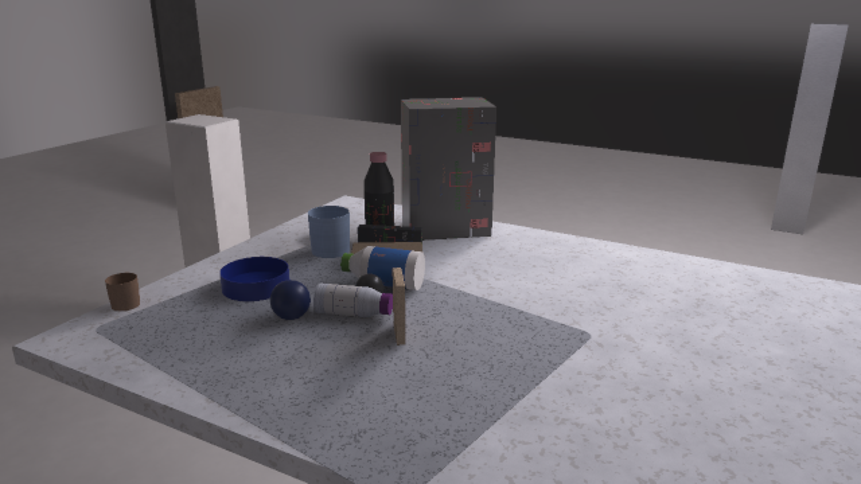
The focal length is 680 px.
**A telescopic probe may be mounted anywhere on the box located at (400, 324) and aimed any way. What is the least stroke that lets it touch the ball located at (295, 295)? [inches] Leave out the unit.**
4.7

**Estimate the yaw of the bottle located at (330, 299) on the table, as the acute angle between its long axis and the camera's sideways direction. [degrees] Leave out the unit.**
11

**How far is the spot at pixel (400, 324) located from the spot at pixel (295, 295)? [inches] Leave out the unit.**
6.3

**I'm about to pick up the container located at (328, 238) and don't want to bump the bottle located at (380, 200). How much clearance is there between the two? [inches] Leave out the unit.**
1.6

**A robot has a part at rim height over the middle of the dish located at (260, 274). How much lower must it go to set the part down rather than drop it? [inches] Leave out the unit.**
1.0

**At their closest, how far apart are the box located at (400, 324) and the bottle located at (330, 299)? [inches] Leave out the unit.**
0.3

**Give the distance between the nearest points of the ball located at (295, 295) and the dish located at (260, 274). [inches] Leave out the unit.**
1.9

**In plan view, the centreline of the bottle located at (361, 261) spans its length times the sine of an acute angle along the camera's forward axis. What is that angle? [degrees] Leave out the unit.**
16

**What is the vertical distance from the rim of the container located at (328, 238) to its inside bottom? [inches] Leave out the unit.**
2.6

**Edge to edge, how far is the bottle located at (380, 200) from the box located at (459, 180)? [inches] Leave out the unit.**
1.0

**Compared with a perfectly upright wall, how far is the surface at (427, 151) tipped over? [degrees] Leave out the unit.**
0

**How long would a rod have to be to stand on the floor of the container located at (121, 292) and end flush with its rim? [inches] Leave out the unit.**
1.6

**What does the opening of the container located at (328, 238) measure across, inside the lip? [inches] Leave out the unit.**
2.7

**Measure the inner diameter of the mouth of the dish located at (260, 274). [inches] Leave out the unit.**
4.0

